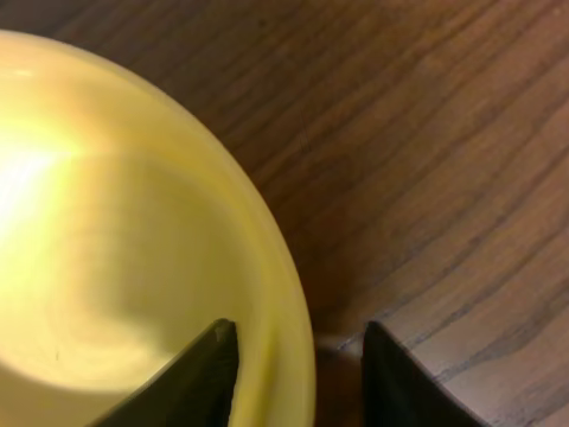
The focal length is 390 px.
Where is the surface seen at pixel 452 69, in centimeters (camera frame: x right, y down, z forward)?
(4.7, -4.0, 10.5)

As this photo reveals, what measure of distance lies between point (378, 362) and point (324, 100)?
0.069 metres

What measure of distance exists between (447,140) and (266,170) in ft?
0.168

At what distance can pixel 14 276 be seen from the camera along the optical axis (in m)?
0.113

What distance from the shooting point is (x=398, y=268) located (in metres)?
0.108

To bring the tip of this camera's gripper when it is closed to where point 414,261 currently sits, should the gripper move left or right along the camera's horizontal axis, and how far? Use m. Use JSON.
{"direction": "right", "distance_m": 0.034}

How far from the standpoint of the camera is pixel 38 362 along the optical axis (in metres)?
0.113

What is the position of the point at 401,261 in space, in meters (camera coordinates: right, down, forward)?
(0.033, 0.014, 0.108)

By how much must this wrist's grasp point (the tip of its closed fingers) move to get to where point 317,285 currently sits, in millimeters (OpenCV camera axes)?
(7, -14, 15)

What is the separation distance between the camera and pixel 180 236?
0.353 ft

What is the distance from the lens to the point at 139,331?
0.359ft

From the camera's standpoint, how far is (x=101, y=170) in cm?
10.8

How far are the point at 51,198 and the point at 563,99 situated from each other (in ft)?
0.479

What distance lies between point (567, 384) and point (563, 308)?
0.072 ft

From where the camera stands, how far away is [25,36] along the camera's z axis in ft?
0.312

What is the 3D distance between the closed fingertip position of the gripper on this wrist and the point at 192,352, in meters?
0.027

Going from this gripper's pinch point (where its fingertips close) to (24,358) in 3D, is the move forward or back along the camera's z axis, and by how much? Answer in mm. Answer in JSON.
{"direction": "forward", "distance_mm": 18}

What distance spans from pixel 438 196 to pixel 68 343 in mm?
113

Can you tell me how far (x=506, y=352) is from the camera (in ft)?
0.351

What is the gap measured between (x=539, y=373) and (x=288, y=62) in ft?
0.371

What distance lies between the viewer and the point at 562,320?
10.6cm

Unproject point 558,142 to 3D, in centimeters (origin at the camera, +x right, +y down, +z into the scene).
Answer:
(7.6, -2.0, 10.4)
